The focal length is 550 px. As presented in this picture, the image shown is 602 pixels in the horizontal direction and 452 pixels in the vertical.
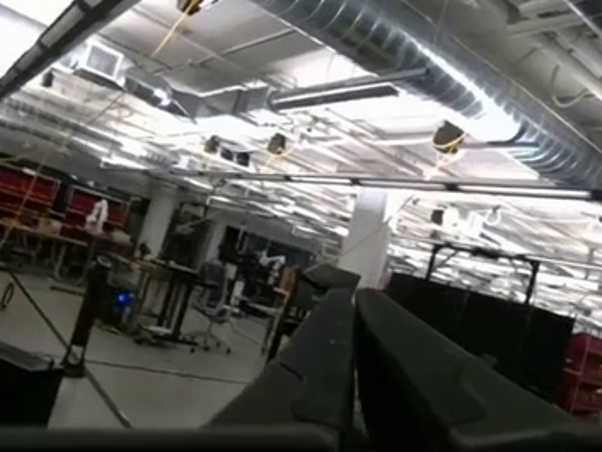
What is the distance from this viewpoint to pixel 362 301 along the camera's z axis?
9.8 cm

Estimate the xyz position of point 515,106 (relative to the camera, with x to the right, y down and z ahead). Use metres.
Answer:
(1.436, -0.798, 3.715)

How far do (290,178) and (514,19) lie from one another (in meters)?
3.144

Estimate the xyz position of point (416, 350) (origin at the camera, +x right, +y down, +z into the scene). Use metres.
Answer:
(0.016, 0.017, 0.077)

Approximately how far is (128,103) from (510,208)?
3998 mm

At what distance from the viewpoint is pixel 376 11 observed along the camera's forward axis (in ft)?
10.110

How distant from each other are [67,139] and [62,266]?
130.3 cm

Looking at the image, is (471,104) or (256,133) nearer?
(471,104)

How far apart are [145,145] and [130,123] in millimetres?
271

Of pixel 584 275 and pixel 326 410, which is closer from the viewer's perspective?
pixel 326 410

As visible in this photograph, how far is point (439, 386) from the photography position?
0.067 m

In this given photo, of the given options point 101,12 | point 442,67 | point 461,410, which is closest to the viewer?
point 461,410

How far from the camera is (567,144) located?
4.057 m

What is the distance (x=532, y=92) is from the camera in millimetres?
3860

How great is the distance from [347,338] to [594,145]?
477.5cm

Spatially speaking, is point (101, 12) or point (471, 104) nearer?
point (101, 12)

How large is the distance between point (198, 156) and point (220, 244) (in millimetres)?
970

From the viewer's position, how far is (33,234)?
5.453 metres

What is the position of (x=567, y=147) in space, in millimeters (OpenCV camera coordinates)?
(1945, -573, 4064)

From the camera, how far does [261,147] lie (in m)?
5.886

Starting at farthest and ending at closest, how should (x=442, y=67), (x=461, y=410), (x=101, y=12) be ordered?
(x=442, y=67) > (x=101, y=12) > (x=461, y=410)

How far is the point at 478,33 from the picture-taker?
344.9 centimetres

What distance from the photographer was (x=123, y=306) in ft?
19.473
